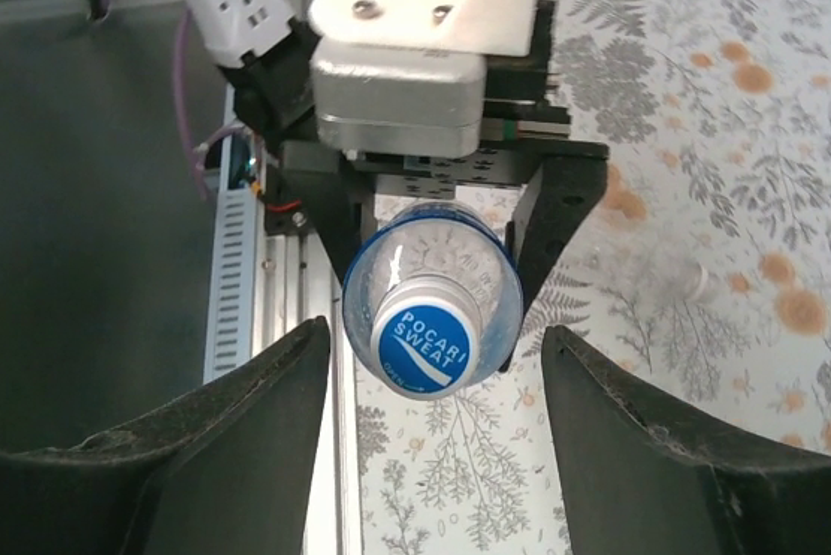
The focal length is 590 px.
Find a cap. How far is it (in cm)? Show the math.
Position in the image: (428, 322)
Edges: (425, 276), (425, 398)
Size in the image = 398 - 276 = 122 px
Real size: about 3.3 cm
Depth = focal length * real size / size in the image = 590 * 3.3 / 122 = 16.0 cm
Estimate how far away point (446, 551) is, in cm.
42.7
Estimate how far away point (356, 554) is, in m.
0.430
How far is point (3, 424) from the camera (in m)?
0.490
